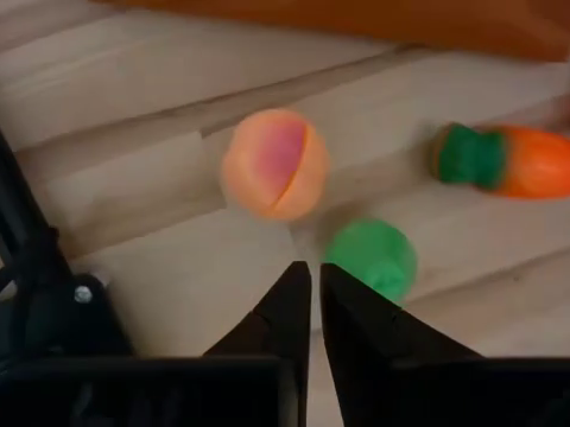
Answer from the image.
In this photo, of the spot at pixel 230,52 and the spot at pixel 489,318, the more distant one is the spot at pixel 489,318.
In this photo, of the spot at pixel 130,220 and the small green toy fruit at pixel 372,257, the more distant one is the spot at pixel 130,220.
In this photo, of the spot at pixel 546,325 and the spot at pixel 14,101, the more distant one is the spot at pixel 546,325.
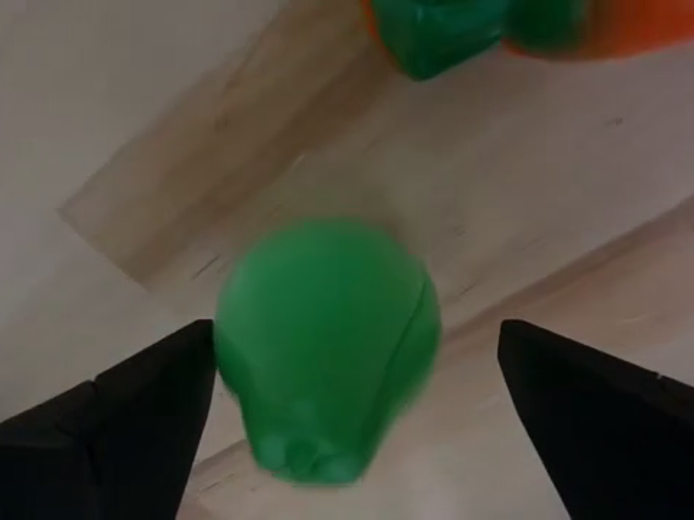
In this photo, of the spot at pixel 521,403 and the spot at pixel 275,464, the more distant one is the spot at pixel 521,403.
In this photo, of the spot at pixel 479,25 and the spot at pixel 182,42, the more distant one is the spot at pixel 182,42.
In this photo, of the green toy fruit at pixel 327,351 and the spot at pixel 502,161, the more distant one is the spot at pixel 502,161.
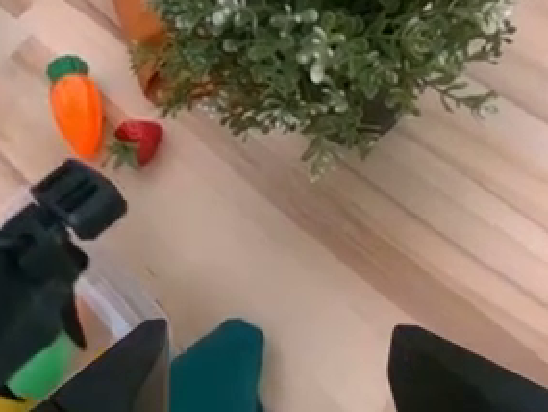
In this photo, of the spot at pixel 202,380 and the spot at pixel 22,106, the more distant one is the spot at pixel 22,106.
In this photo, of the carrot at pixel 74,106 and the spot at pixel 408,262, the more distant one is the carrot at pixel 74,106.
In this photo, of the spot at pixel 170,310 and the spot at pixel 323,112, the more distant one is the spot at pixel 170,310.
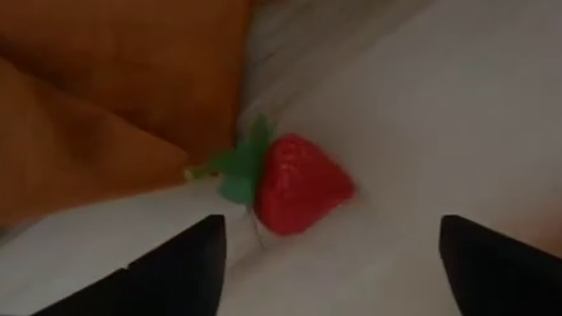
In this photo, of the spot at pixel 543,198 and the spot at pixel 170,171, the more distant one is the spot at pixel 543,198.
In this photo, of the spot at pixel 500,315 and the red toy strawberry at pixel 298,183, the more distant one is the red toy strawberry at pixel 298,183.
